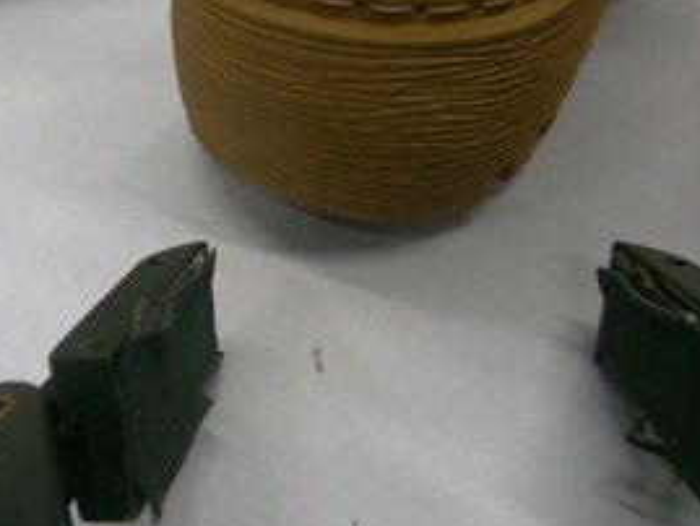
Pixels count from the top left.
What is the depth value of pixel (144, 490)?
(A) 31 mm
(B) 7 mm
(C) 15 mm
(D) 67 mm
D
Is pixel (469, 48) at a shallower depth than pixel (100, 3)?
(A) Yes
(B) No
A
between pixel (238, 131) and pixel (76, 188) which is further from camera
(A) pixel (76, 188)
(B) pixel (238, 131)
A
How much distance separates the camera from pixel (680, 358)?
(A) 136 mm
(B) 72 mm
B
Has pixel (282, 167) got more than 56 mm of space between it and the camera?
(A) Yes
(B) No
A
